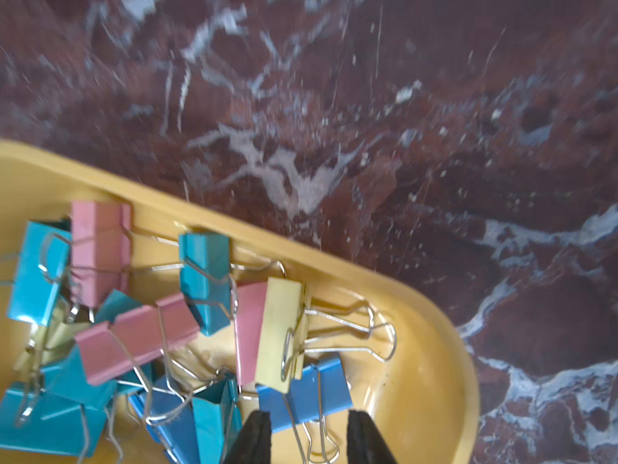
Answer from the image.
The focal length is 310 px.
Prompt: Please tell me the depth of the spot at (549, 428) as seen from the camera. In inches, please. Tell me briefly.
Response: The depth is 7.1 inches.

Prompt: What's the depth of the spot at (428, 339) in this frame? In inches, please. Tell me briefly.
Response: I'd say 5.2 inches.

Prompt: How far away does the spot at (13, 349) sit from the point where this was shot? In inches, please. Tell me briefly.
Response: Close to 6.9 inches.

